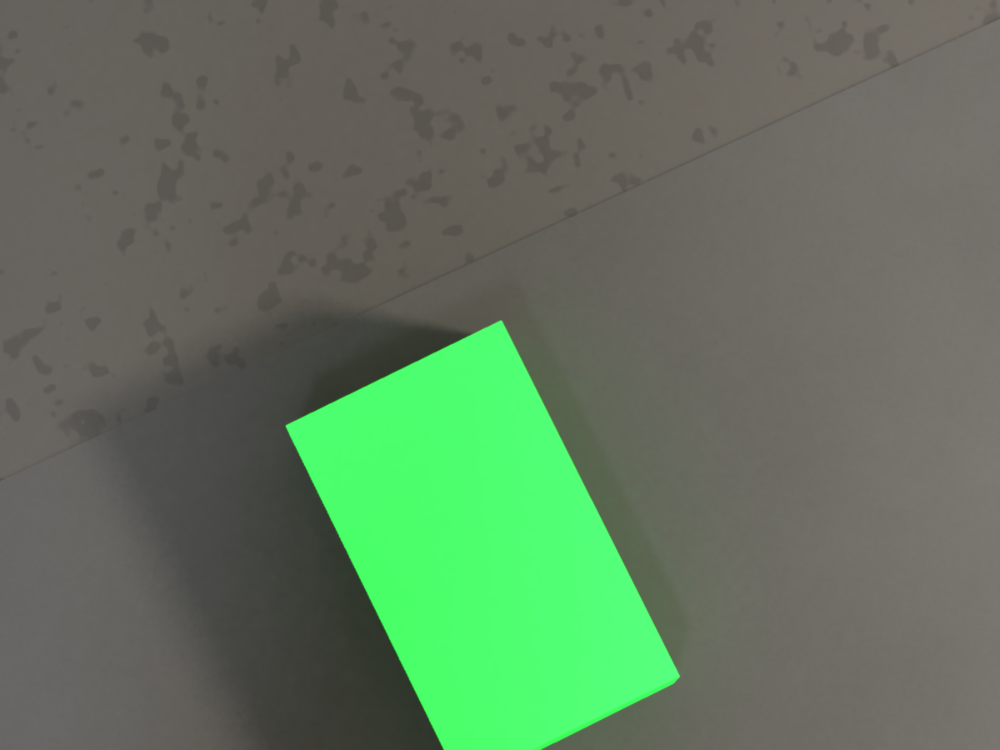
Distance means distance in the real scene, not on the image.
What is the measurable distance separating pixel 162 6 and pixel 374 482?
100 millimetres

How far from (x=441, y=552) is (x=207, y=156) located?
87mm

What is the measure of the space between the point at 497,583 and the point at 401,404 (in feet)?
0.115

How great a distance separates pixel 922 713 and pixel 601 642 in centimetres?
6.2

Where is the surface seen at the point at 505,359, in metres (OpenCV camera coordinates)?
(0.001, -0.003, 0.589)

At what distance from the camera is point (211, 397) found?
0.610 meters

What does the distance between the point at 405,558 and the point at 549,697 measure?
0.112 ft

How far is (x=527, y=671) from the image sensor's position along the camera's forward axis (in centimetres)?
58.2

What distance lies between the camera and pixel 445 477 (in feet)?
1.924

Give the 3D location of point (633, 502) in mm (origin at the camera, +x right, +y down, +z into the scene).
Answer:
(24, 23, 607)

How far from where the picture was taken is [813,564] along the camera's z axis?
0.605 m

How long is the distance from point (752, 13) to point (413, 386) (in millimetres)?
96

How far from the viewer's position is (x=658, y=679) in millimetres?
581

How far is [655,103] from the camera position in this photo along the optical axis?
0.618 metres

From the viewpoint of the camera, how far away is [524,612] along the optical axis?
583mm

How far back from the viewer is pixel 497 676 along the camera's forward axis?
58.1 centimetres

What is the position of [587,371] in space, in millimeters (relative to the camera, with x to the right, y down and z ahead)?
(16, -1, 610)

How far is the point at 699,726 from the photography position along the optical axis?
0.601m
